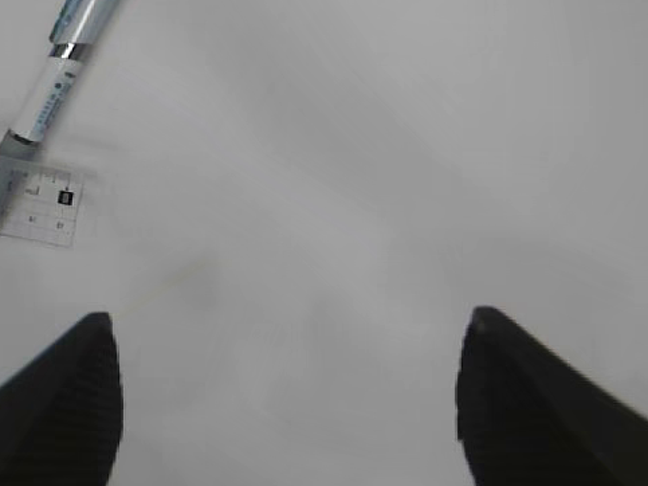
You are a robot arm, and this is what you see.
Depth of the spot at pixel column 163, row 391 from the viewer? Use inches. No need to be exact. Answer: 11 in
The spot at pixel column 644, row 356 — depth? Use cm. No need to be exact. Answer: 29 cm
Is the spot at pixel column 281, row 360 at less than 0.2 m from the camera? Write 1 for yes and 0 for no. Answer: 0
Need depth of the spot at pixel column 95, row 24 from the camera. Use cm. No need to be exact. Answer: 23 cm
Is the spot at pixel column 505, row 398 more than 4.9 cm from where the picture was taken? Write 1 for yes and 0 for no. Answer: 1
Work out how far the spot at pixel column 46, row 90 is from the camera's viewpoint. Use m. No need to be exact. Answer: 0.23 m
